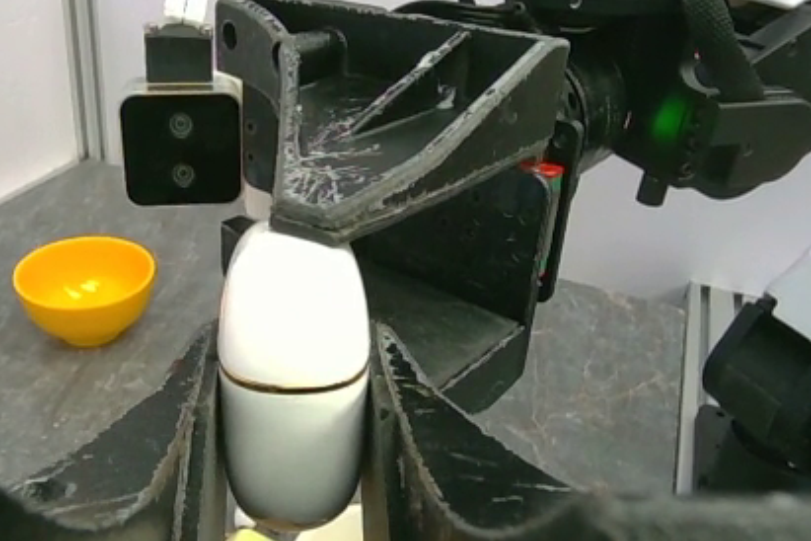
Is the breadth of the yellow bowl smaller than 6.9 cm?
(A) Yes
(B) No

(B)

